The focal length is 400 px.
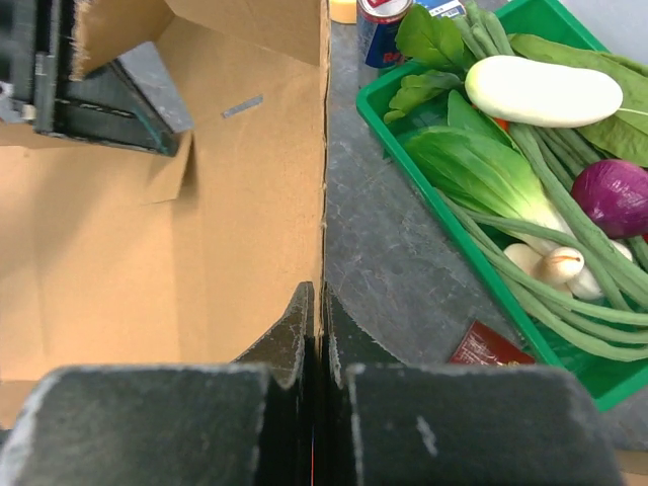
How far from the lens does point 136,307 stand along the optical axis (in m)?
0.300

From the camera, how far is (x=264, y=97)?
232 millimetres

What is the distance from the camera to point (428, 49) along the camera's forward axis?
391 millimetres

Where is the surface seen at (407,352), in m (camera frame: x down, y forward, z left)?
(0.112, 0.407, -0.088)

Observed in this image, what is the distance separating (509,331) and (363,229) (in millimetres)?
184

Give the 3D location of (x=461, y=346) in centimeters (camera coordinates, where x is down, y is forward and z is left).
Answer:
(10.4, 39.9, -14.1)

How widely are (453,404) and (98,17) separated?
27.1 cm

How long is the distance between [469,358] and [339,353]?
35.5 centimetres

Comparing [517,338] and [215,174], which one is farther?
[517,338]

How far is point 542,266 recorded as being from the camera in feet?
1.152

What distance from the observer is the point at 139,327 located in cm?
29.8

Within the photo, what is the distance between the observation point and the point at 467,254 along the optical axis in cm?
37.0

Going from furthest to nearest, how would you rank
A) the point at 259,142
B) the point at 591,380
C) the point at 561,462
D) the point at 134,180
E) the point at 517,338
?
the point at 517,338
the point at 591,380
the point at 134,180
the point at 259,142
the point at 561,462

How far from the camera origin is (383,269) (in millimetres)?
431

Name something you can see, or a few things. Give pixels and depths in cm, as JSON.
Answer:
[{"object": "small red packet", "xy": [491, 345], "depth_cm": 39.6}]

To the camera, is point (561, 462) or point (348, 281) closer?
point (561, 462)

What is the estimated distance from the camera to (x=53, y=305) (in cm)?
30.2

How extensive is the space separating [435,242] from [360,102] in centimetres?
17.0
